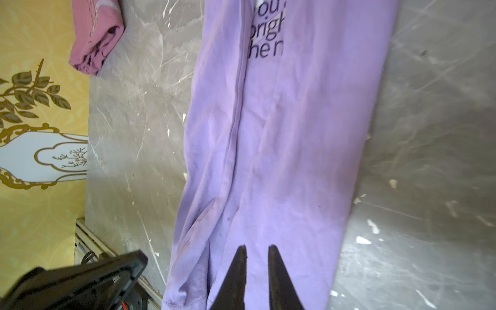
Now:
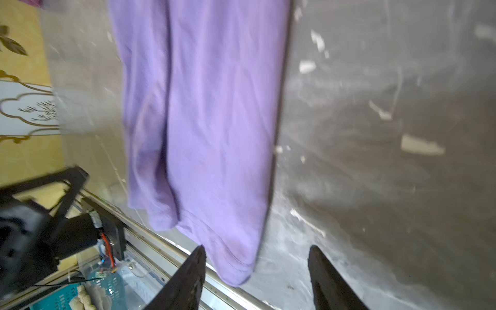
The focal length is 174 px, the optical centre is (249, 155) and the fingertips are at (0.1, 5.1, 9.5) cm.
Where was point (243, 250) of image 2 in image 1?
out of view
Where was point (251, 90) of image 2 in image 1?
[315, 243]
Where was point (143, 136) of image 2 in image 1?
[193, 245]
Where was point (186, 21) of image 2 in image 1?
[256, 165]
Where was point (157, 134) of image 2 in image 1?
[205, 242]
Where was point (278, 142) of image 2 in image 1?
[333, 288]
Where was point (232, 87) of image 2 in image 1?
[296, 234]
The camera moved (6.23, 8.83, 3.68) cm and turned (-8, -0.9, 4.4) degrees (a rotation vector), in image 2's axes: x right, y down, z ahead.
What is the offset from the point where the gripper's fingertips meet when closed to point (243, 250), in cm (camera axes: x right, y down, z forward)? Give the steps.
In image 1: out of view, so can't triangulate
Estimated depth ≈ 15.4 cm
Right of the camera ≈ -0.6 cm
Down from the camera ≈ 7.8 cm
Offset = (right, down, depth) - fingertips = (-0.6, 7.8, 15.4) - (0.1, 5.1, 9.5) = (-0.7, 2.7, 5.9) cm
Would closing now pinch that exact spot? no
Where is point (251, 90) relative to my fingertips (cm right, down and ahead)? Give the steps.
In image 1: (315, 243)
Lens distortion: small, but non-square pixels can throw off triangulation
Estimated depth ≈ 12.4 cm
Right of the camera ≈ 0.1 cm
Down from the camera ≈ -4.3 cm
Offset = (right, down, depth) - fingertips = (0.1, -4.3, 12.4) - (0.1, 5.1, 9.5) = (0.0, -9.4, 2.9) cm
Would closing now pinch that exact spot? no
